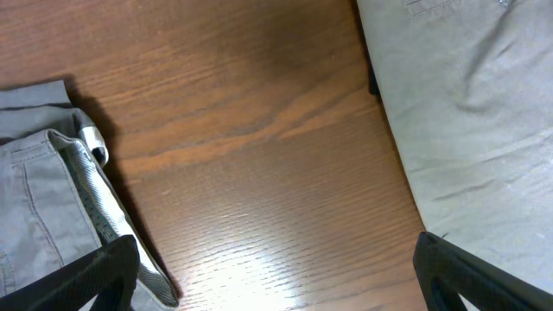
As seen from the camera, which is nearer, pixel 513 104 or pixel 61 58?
pixel 513 104

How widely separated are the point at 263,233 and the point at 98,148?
175mm

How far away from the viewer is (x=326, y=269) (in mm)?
268

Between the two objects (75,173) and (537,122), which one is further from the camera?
(75,173)

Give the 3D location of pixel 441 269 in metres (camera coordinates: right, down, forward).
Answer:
(0.046, 0.032, 0.076)

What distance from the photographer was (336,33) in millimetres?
268

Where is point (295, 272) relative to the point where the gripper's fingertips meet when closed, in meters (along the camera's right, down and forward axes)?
(0.020, 0.079, 0.174)

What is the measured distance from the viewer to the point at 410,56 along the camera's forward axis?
0.23 m

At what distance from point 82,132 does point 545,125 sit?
39.3cm

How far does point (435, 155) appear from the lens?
238mm

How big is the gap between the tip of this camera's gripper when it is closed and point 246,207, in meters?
0.18

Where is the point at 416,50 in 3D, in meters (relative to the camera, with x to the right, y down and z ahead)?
(0.120, -0.087, 0.234)

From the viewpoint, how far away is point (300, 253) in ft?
0.88

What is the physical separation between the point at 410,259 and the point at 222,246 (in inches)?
7.13

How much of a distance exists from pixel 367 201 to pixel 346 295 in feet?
0.30

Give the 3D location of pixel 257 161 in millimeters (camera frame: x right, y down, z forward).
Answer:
(-16, 6, 269)

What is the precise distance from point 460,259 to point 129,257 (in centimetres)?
10.0

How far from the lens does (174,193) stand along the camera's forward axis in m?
0.27

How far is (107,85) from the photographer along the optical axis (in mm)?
270

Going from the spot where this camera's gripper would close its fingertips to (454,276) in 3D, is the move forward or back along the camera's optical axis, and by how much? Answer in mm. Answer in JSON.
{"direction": "back", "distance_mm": 24}

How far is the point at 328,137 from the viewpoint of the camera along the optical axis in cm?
26.8

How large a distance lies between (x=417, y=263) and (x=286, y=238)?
187 mm

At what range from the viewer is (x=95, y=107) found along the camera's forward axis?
10.65 inches

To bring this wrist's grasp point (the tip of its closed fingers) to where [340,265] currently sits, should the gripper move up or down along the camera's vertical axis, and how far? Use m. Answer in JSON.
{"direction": "down", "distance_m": 0.072}

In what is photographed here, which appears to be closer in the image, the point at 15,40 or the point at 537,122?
the point at 537,122
